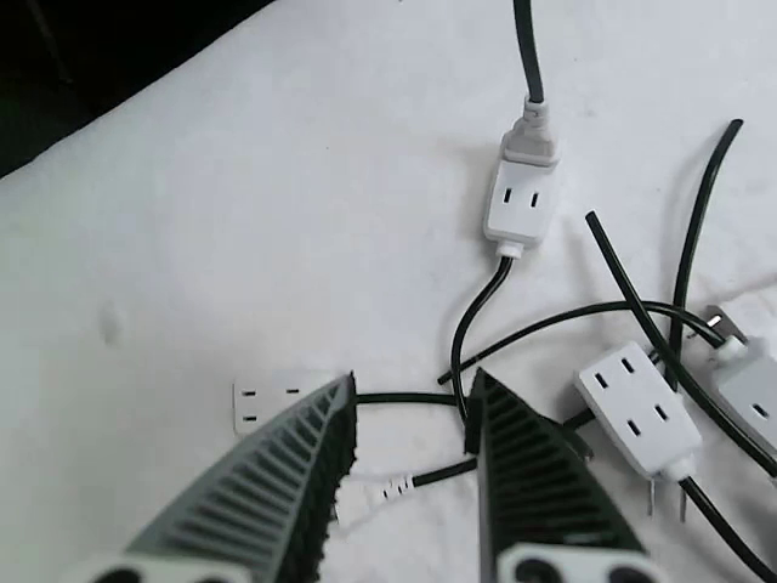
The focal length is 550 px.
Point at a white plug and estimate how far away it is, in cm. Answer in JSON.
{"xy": [624, 389], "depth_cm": 22.1}
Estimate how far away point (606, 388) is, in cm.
22.3
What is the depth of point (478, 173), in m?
0.270
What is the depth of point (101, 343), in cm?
30.6
